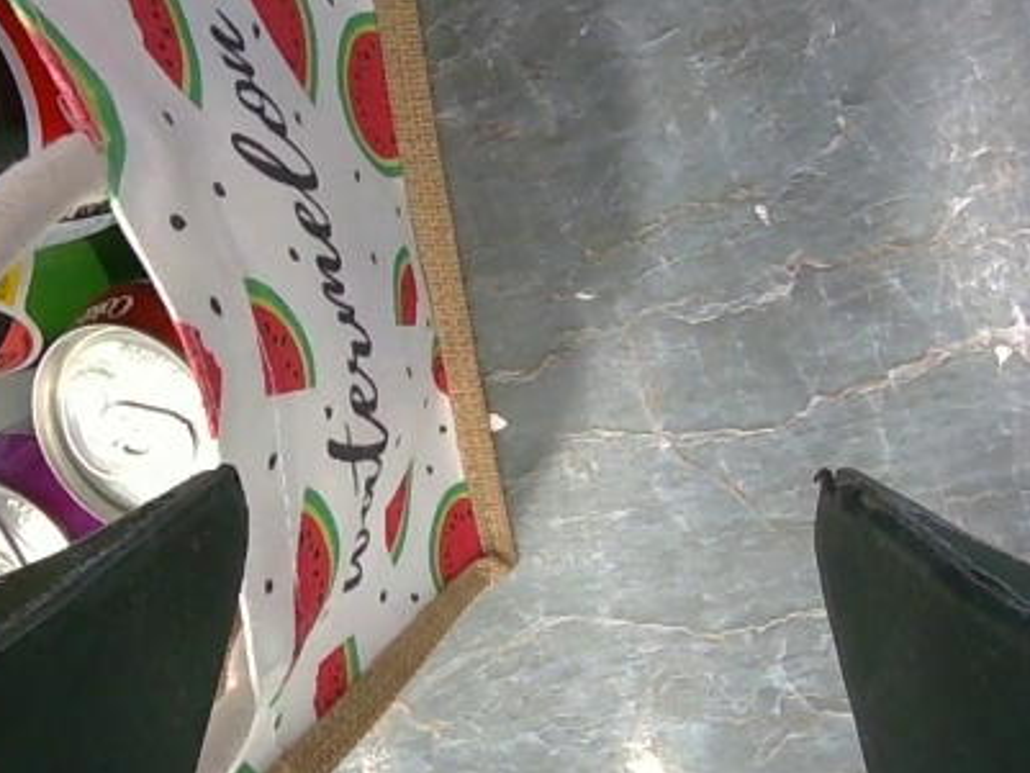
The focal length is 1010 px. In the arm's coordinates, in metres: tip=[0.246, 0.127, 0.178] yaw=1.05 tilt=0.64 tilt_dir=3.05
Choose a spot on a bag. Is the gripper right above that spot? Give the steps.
Bag: at (217, 8)
Where the gripper would land: (696, 282)
Error right in the image ≈ -0.098 m
Error up in the image ≈ 0.074 m
Image right, in the arm's axes = (cos(yaw), sin(yaw)) = (cos(1.05), sin(1.05)) = (0.498, 0.867)
Image up, in the arm's axes = (-sin(yaw), cos(yaw)) = (-0.867, 0.498)
Move = error right × image right + error up × image up = -0.098 × (0.498, 0.867) + 0.074 × (-0.867, 0.498) = (-0.113, -0.048) m
Goal = tip + move = (0.246, 0.127) + (-0.113, -0.048) = (0.133, 0.079) m
Distance to move = √((-0.113)² + (-0.048)²) = 0.123 m
Lined up (within 0.02 m)? 0.123 ≥ 0.02, so no
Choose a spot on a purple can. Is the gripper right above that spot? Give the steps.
Purple can: at (6, 458)
Where the gripper would land: (696, 282)
Error right in the image ≈ -0.161 m
Error up in the image ≈ -0.035 m
Image right, in the arm's axes = (cos(yaw), sin(yaw)) = (cos(1.05), sin(1.05)) = (0.498, 0.867)
Image up, in the arm's axes = (-sin(yaw), cos(yaw)) = (-0.867, 0.498)
Move = error right × image right + error up × image up = -0.161 × (0.498, 0.867) + (-0.035) × (-0.867, 0.498) = (-0.050, -0.157) m
Goal = tip + move = (0.246, 0.127) + (-0.050, -0.157) = (0.196, -0.030) m
Distance to move = √((-0.050)² + (-0.157)²) = 0.165 m
Lined up (within 0.02 m)? 0.165 ≥ 0.02, so no
